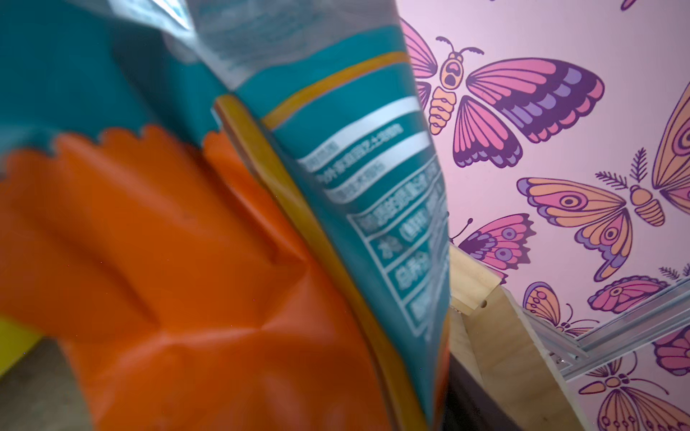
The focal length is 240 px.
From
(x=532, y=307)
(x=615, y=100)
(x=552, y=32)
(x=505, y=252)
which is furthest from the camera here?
(x=532, y=307)

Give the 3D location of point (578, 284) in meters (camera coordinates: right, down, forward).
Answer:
(0.423, 0.122, 0.427)

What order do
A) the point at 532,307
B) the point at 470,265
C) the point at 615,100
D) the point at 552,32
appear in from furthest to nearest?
the point at 532,307, the point at 615,100, the point at 552,32, the point at 470,265

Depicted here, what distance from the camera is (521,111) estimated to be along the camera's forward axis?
0.323 meters

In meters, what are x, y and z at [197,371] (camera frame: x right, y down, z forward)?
(-0.045, 0.048, 0.077)

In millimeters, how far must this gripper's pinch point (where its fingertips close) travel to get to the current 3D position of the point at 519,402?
172

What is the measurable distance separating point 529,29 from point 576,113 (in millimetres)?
123

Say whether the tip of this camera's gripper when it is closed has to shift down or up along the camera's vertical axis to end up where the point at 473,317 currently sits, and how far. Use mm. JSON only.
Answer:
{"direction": "down", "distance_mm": 49}

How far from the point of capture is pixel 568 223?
1.258 ft

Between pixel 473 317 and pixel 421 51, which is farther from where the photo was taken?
pixel 421 51

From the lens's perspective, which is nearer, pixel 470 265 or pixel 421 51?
pixel 470 265

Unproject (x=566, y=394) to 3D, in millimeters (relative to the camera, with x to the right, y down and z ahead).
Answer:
(148, 111, 157)

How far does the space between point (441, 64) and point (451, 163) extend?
127mm

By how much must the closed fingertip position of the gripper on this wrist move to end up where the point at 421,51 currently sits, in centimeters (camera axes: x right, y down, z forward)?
(10.3, -23.7, 20.8)

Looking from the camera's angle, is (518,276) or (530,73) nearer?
(530,73)

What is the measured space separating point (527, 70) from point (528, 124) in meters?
0.064

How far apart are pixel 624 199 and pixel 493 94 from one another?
0.845ft

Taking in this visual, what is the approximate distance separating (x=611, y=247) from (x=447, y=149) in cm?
32.0

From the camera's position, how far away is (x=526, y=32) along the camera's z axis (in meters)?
0.287

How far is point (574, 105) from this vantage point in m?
0.314

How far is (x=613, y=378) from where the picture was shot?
426 millimetres

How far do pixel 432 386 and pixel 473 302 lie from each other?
0.242 m

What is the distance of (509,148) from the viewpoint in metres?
0.344

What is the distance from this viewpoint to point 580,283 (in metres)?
0.426

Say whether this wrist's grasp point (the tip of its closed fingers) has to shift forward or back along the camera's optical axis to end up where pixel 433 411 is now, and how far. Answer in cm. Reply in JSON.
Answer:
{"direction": "back", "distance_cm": 5.2}

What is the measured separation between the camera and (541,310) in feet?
1.500

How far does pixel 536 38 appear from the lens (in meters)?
0.289
